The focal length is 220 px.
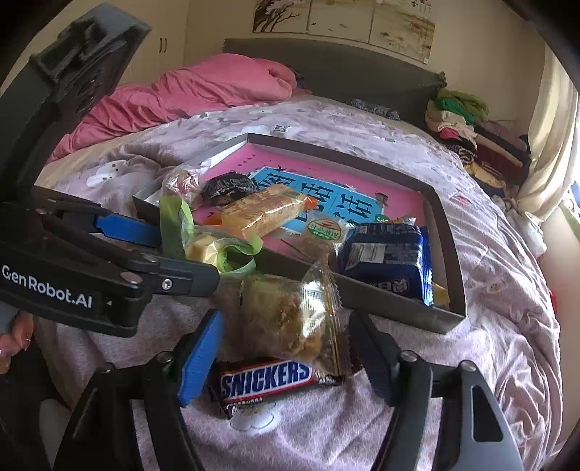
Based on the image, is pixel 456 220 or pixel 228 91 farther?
pixel 228 91

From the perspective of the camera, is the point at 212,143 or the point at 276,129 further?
the point at 276,129

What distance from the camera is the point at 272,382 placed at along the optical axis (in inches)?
4.29

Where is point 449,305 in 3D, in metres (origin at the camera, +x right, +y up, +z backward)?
(0.127, -0.041, -0.137)

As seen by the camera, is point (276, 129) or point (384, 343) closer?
point (384, 343)

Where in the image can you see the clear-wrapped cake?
(290, 319)

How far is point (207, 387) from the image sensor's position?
10.6cm

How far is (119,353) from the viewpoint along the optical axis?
0.335 feet

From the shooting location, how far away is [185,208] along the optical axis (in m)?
0.140

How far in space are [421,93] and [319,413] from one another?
2171mm

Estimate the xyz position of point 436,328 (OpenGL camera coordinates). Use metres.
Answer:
(0.106, -0.054, -0.125)

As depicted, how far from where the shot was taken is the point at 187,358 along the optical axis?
72 mm

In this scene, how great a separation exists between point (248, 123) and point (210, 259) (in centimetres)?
45.6

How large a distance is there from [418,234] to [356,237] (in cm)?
4.8

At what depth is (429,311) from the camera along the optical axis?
0.119m

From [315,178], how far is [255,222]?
0.152 meters

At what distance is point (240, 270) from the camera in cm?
13.4

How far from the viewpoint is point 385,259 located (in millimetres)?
135
